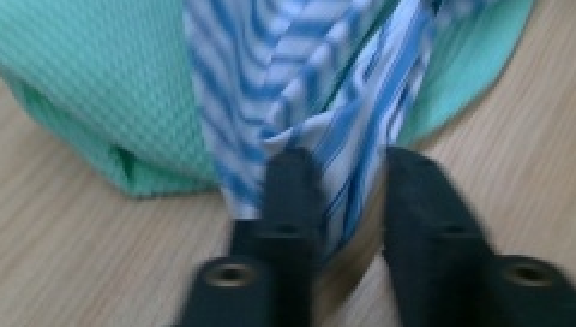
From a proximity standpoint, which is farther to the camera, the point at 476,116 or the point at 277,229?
the point at 476,116

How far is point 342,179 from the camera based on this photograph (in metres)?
0.102

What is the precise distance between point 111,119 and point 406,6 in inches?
3.03

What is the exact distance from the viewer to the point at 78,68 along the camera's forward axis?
5.17 inches

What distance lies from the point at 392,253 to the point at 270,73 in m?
0.054

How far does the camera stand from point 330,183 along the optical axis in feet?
0.332

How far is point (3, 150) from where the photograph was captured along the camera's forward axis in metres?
0.149

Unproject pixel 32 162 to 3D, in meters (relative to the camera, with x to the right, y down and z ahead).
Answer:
(-0.072, 0.000, 0.146)

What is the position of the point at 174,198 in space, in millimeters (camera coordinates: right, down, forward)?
(-30, 9, 137)

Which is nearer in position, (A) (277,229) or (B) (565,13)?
(A) (277,229)

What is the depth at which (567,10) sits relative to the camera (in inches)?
5.97

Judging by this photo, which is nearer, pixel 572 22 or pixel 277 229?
pixel 277 229

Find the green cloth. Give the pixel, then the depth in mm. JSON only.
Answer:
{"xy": [97, 44], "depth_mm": 134}

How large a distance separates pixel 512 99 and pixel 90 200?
0.116m

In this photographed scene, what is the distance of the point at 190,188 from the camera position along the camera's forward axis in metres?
0.136

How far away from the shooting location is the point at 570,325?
5.7 centimetres

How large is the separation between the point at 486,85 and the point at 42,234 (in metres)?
0.123

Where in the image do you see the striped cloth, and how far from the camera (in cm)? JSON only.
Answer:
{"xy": [313, 8], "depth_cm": 13.2}

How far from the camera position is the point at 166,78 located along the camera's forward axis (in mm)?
124
